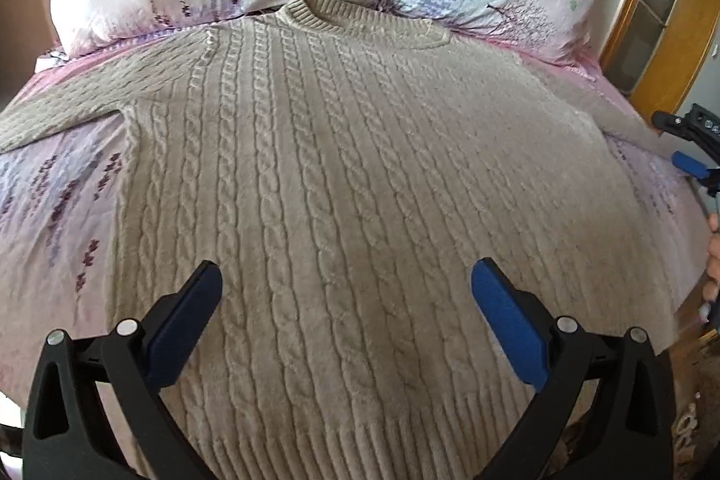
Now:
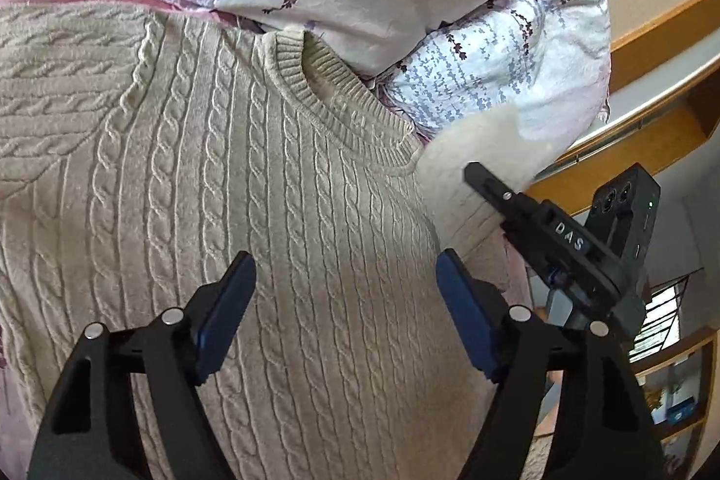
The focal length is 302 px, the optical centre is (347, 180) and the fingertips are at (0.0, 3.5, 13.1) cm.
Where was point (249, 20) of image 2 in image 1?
[268, 8]
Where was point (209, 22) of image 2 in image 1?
[243, 17]
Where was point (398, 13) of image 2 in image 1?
out of view
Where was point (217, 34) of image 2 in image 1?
[251, 20]
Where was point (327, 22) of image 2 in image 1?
out of view
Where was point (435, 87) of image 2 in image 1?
out of view
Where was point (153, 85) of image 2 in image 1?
[219, 48]
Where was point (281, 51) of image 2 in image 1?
[294, 11]
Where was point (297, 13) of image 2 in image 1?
out of view
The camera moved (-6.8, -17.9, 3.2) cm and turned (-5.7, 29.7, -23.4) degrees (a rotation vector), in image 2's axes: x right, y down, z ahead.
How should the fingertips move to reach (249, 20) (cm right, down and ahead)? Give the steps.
Same point in image 1: (268, 8)
Lens distortion: too large to triangulate
Estimated depth ~ 22.6 cm
Right of the camera ~ -8.6 cm
Down from the camera ~ -14.0 cm
From the fingertips = (right, down, depth) - fingertips = (-8.6, -14.0, 22.6) - (0.0, 3.5, 13.1) = (-8.6, -17.5, 9.5) cm
Between the fingers? no
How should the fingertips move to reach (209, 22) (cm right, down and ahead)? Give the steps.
Same point in image 1: (243, 17)
Lens distortion: too large to triangulate
Estimated depth ~ 18.5 cm
Right of the camera ~ -10.3 cm
Down from the camera ~ -11.8 cm
From the fingertips = (right, down, depth) - fingertips = (-10.3, -11.8, 18.5) - (0.0, 3.5, 13.1) = (-10.3, -15.3, 5.4) cm
Between the fingers? no
